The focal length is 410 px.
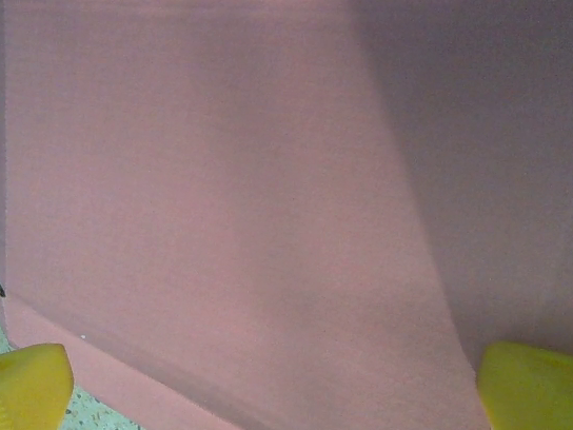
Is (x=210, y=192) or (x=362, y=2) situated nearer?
(x=362, y=2)

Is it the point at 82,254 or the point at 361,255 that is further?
the point at 82,254

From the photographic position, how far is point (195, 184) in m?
0.13

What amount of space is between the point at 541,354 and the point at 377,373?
40mm

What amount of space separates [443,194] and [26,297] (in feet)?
0.59

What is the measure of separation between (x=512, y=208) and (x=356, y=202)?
3.5 centimetres

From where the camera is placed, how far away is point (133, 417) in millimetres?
159

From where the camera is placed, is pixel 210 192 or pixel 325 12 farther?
pixel 210 192

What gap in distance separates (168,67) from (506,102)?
95 mm

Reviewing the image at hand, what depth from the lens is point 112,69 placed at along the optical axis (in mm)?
138

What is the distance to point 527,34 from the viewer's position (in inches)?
3.36

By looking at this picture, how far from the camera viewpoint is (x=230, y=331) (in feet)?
0.43

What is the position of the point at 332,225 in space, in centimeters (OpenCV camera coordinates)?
(1.2, 0.3, 11.0)

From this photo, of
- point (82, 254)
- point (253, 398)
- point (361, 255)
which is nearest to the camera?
point (361, 255)

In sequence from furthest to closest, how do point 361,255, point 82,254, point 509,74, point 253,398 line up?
point 82,254, point 253,398, point 361,255, point 509,74

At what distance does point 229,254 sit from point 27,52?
11.8 centimetres

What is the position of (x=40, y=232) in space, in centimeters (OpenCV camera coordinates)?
(-10.4, 0.7, 16.9)

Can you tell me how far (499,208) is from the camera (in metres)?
0.09

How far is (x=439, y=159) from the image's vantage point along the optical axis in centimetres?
9.6

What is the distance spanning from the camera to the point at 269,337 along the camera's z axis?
0.12 metres

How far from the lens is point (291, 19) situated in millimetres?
107

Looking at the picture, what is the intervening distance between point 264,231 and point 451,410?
0.07 metres

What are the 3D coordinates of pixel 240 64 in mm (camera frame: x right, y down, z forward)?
(-13, -42, 116)
